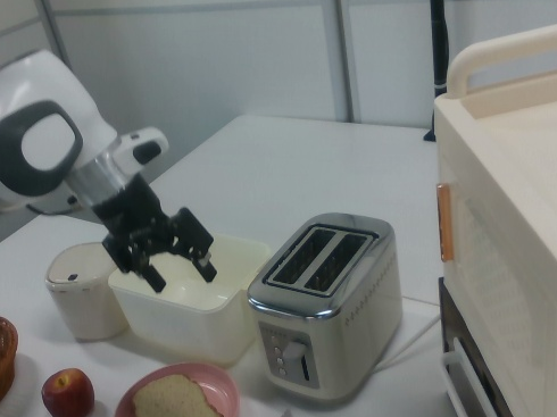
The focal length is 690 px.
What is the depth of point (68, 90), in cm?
76.0
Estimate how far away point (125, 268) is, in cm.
92.1
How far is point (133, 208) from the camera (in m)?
0.82
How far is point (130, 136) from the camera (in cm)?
82.2
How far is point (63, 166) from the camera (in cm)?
72.9
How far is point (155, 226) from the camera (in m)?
0.84
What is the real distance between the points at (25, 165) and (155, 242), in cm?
20.9
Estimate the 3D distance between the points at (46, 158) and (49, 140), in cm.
2.0
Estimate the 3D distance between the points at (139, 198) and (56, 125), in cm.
14.3
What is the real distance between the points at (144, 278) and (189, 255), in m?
0.10
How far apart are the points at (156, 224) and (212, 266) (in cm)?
9.1
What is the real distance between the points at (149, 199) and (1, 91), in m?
0.21
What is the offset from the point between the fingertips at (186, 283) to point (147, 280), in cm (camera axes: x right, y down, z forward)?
-5.4, -0.4, 0.9
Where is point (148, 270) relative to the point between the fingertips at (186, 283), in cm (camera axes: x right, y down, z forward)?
-5.2, -1.6, 1.2
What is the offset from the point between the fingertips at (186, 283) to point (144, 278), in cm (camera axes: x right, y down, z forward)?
-5.7, -0.6, 0.9
